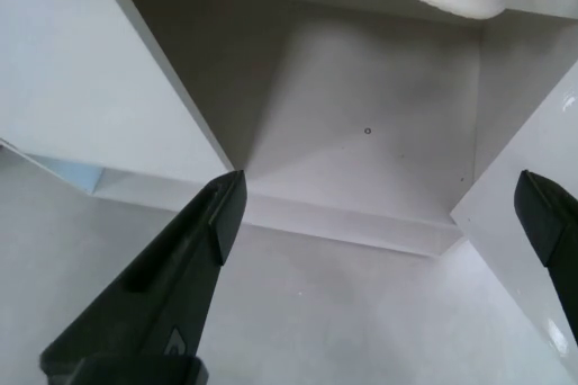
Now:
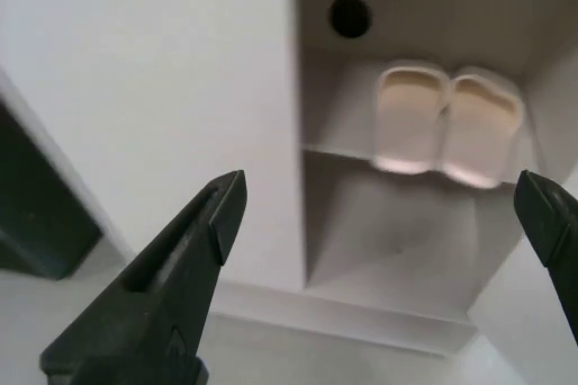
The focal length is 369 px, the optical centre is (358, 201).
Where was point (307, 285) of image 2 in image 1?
hidden
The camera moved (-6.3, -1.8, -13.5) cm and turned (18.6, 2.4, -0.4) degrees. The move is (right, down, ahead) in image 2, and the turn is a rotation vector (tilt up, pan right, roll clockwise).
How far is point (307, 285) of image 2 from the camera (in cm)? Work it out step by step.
Match in image 1: hidden, so can't triangulate
Estimated depth ≈ 48.3 cm
